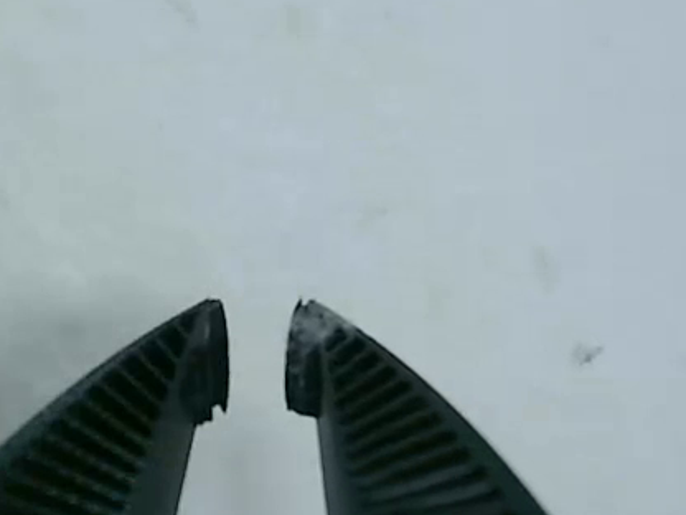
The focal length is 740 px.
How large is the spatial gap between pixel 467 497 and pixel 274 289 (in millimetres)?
95

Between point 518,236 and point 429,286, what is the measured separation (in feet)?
0.10

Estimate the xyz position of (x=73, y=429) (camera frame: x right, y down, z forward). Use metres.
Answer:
(-0.036, 0.023, 0.099)

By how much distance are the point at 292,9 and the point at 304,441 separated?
0.354ft

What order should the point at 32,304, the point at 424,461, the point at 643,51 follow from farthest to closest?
the point at 643,51 → the point at 32,304 → the point at 424,461

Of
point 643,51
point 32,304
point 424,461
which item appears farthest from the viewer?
point 643,51

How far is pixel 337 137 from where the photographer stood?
18.8cm

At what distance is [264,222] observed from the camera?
0.587 ft

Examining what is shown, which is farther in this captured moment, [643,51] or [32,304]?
[643,51]

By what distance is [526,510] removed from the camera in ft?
0.29

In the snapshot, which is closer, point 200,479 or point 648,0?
point 200,479

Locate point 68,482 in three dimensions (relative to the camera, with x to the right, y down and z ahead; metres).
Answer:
(-0.034, 0.028, 0.091)

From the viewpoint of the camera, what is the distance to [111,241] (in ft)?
0.55

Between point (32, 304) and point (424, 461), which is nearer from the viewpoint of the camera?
point (424, 461)

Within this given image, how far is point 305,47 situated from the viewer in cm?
18.9

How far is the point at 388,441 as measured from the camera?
3.90 inches

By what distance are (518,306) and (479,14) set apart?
0.08m

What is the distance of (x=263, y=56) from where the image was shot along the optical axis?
185 mm

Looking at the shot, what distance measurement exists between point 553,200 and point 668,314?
1.82 inches

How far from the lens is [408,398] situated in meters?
0.11

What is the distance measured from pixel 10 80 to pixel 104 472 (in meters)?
0.11

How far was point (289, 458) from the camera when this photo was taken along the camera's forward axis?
0.17m

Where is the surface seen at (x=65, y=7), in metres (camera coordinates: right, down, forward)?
(-0.065, -0.059, 0.170)
